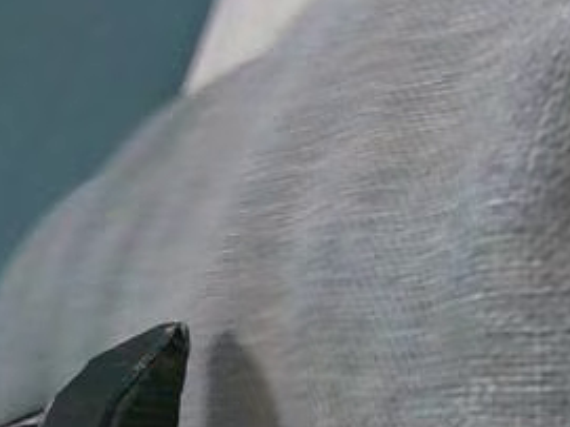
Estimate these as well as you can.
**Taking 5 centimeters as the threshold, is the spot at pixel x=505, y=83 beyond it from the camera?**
yes

